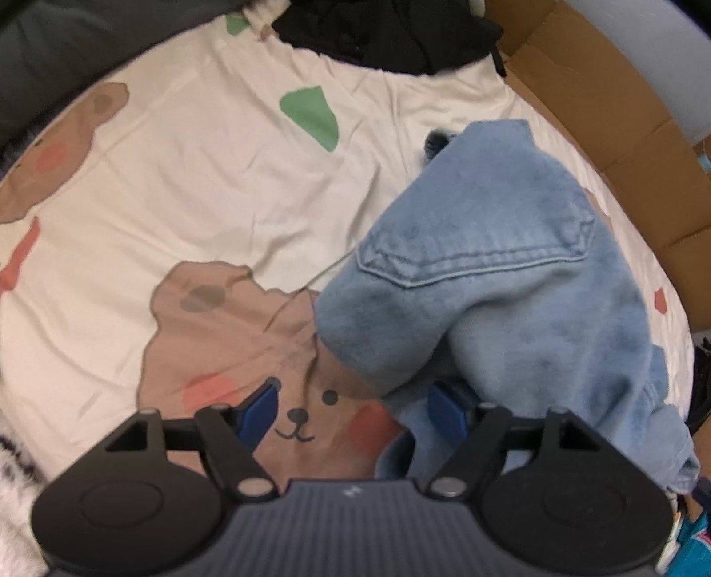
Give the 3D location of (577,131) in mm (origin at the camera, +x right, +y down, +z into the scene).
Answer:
(444, -361, 459)

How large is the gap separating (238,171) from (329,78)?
0.503 ft

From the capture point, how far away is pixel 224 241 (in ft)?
0.73

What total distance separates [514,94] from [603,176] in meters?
0.27

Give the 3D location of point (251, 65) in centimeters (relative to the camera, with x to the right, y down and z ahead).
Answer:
(-10.6, -26.1, 25.8)

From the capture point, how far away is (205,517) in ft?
0.15

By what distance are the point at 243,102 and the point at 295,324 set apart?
21.3 centimetres

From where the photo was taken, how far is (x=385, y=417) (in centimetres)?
22.6

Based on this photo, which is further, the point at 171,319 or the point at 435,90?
the point at 435,90

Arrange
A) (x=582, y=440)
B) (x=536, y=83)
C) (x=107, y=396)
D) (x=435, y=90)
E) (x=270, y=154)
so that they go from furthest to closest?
(x=536, y=83)
(x=435, y=90)
(x=270, y=154)
(x=107, y=396)
(x=582, y=440)

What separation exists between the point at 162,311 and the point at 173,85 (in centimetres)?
23.9

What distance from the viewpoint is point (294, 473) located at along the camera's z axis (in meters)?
0.20

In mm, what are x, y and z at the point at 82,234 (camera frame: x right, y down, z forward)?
(-218, -64, 192)

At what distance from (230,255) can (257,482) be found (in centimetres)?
19.1

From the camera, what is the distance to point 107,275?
0.19 metres

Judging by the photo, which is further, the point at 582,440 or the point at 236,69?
the point at 236,69

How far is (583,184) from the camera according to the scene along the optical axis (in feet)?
1.33

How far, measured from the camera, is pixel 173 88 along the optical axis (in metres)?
0.23

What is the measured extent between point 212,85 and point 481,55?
33.7cm

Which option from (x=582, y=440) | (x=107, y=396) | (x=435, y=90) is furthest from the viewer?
(x=435, y=90)

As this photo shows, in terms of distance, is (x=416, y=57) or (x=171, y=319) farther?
(x=416, y=57)

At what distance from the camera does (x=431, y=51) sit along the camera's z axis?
28.5 cm

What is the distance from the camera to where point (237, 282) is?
0.22m
